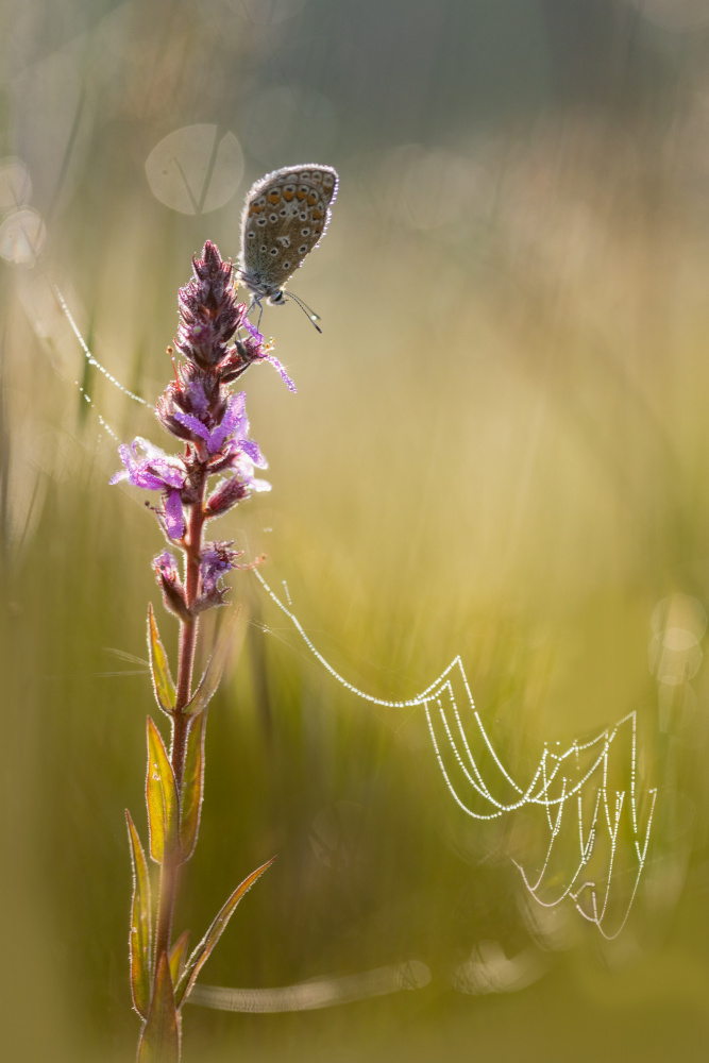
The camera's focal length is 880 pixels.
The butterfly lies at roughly 0.10 m from the camera.
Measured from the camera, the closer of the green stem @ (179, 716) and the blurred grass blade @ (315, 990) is the green stem.
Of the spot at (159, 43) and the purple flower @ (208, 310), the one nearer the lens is the purple flower @ (208, 310).
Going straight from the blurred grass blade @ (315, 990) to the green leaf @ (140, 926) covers 0.03 m.
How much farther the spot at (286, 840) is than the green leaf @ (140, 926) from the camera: 0.02 m.
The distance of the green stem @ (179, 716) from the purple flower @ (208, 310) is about 0.04 m.
